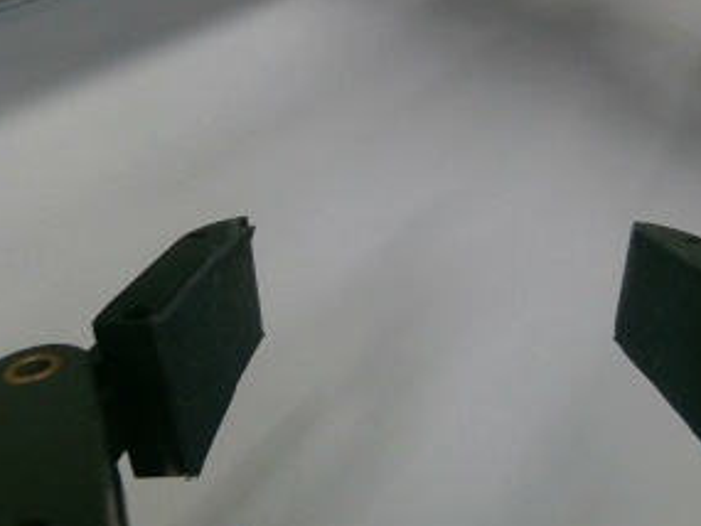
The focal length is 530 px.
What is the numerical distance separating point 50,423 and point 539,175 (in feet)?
0.623

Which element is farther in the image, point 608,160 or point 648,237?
point 608,160

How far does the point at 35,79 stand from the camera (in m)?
0.198

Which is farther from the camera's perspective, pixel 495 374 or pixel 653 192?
pixel 653 192

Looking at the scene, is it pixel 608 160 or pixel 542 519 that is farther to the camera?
pixel 608 160

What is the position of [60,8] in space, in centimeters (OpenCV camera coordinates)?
(-11.1, -9.8, 21.5)

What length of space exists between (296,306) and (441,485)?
0.068 meters

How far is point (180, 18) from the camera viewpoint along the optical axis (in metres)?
0.223

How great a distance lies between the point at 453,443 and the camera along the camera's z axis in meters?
0.153

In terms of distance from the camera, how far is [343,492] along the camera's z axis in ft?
0.472

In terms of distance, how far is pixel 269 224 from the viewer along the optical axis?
182 mm

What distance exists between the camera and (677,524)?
14.9 cm

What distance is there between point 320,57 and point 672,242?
171 mm

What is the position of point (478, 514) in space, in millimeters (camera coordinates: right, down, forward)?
(36, 70, 145)

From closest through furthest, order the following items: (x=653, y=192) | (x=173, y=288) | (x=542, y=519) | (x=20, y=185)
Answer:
(x=173, y=288), (x=542, y=519), (x=20, y=185), (x=653, y=192)

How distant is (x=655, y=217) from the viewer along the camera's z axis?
20.5cm

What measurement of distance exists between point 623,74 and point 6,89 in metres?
0.254

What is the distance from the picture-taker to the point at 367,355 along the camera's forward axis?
164mm

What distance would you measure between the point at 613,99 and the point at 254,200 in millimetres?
169

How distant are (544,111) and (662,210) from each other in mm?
65

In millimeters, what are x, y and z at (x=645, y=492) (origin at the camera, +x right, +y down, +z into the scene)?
(90, 70, 153)

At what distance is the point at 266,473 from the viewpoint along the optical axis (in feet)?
0.473

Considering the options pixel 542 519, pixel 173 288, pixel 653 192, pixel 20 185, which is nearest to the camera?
pixel 173 288
